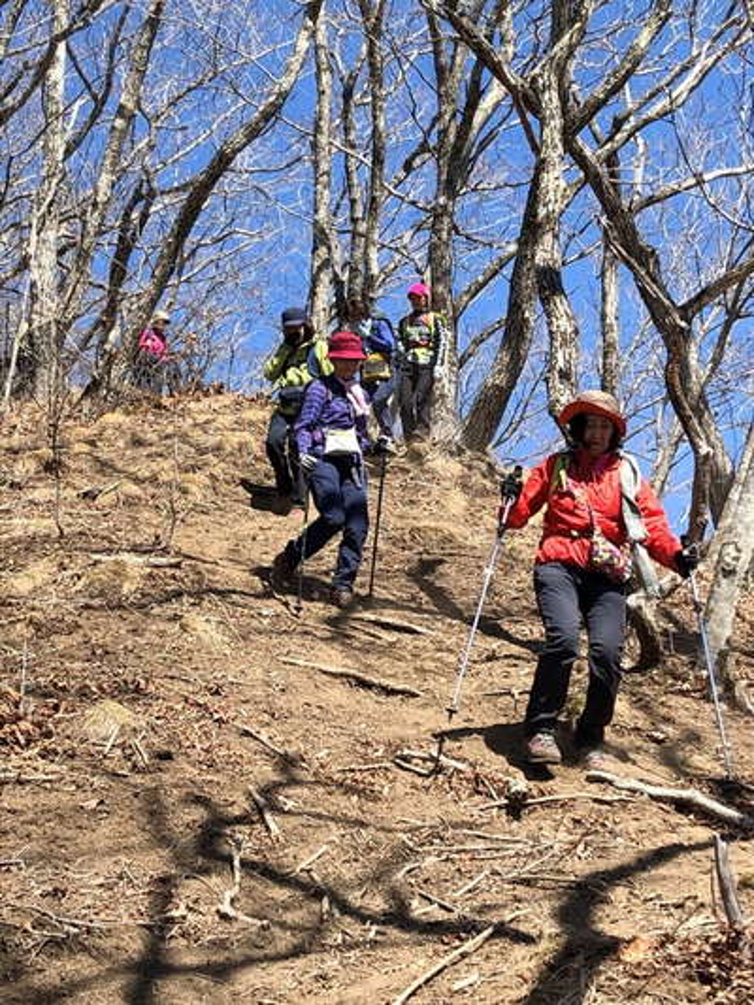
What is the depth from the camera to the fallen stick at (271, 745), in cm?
491.0
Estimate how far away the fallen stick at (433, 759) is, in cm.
507.0
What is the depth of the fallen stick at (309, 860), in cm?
404.7
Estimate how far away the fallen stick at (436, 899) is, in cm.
383.5
